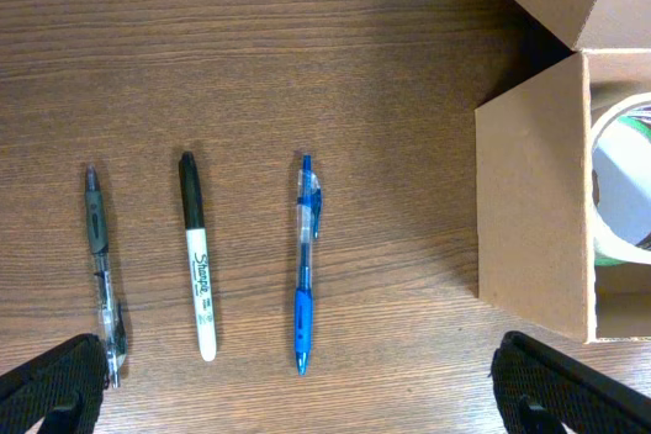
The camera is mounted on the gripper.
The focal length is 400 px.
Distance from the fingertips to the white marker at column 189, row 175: 190 millimeters.
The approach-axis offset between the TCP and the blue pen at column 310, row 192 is 173 millimeters.
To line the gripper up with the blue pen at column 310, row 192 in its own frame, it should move 3 millimeters to the right and 32 millimeters down.
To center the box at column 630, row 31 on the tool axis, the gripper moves 148 millimeters to the right and 67 millimeters up.
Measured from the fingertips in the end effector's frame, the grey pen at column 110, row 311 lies 127 millimeters to the left, 99 millimeters down and 134 millimeters forward.
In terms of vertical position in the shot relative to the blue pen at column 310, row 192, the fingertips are further down.
